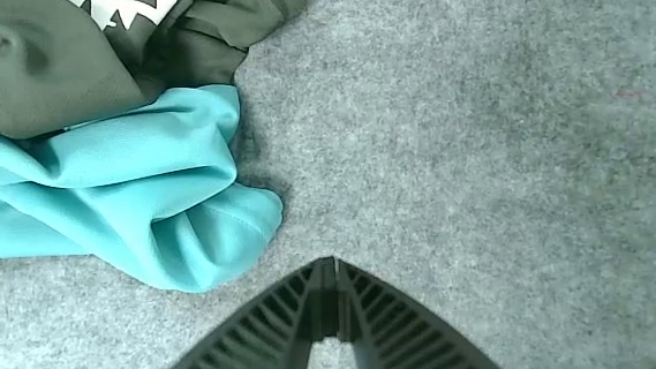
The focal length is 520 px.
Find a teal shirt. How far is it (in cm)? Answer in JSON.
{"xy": [140, 196], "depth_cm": 23.2}
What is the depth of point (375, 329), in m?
0.103
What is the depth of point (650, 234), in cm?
26.1
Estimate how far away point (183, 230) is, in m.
0.237
